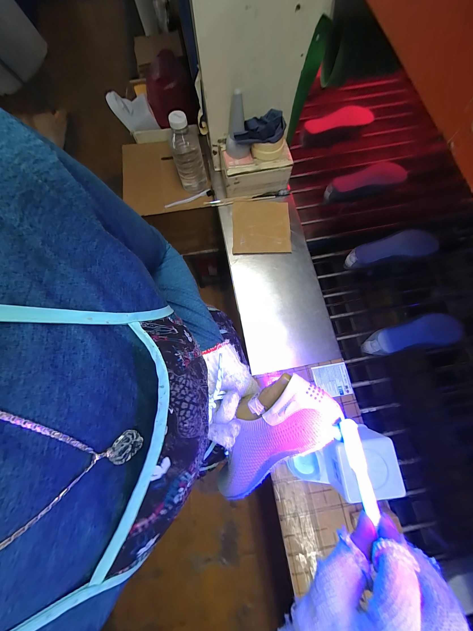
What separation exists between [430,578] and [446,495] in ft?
1.853

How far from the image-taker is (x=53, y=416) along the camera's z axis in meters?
0.112

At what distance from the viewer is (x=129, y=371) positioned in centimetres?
15.8

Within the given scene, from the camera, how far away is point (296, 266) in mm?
623

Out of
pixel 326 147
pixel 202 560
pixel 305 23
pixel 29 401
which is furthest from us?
pixel 202 560

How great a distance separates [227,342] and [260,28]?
0.685m

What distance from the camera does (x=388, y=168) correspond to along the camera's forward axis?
0.714 metres

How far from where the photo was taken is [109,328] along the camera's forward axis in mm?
152

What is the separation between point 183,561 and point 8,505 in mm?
1595

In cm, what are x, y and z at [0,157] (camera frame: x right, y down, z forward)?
(-11.1, -7.4, 10.2)

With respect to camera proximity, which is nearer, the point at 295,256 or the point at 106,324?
the point at 106,324

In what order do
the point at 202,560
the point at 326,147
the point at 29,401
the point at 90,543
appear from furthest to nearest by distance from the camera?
the point at 202,560 → the point at 326,147 → the point at 90,543 → the point at 29,401

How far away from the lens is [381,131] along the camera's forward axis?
2.745 feet

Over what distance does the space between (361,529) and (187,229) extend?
0.960 metres

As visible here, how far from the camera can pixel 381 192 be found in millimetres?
755

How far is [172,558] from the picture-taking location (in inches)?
42.59

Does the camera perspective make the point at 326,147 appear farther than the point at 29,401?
Yes

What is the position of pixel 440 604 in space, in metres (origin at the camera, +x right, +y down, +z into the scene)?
(0.128, 0.181, 0.136)

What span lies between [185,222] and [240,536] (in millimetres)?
1545

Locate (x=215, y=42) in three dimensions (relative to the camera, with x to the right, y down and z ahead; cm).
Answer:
(-4.4, -56.9, 45.4)

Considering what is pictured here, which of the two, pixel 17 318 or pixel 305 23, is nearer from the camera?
pixel 17 318

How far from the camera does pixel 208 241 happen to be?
1.005 m

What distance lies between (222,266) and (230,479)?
1125 millimetres
